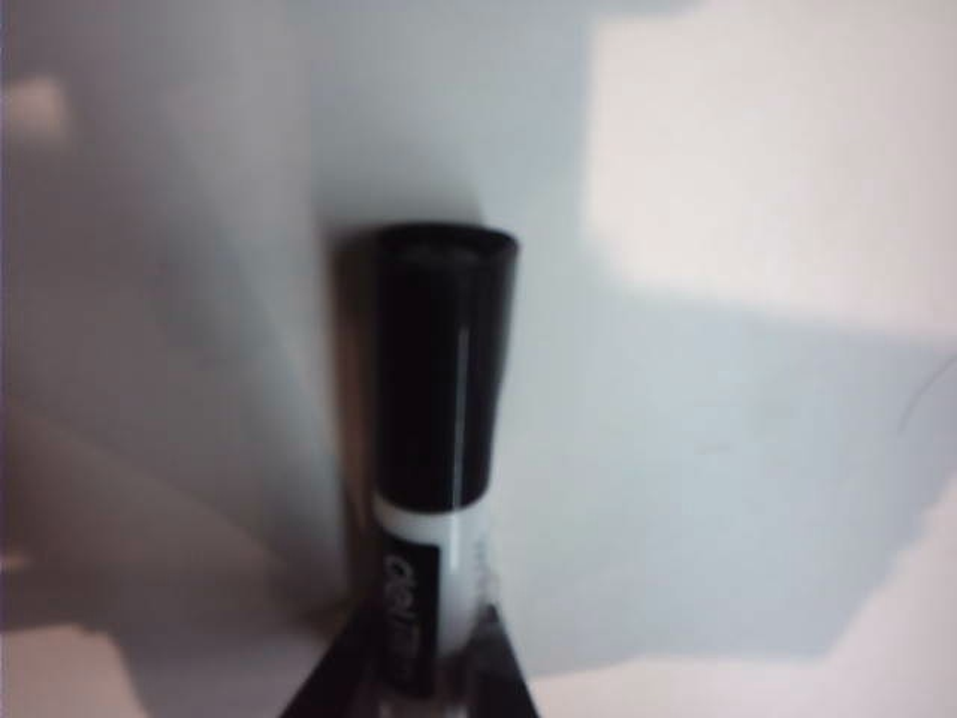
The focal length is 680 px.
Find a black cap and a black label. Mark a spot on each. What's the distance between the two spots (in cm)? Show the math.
Black cap: at (443, 275), depth ~ 6.8 cm
Black label: at (410, 564), depth ~ 8.4 cm
Gap in the image plane ~ 3.4 cm
Depth gap = 8.4 - 6.8 = 1.6 cm
Total distance = sqrt(gap in the image plane**2 + depth gap**2) = sqrt(3.4**2 + 1.6**2) = 3.8 cm
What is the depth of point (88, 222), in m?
0.072
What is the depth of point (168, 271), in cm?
7.6
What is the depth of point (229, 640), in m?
0.104
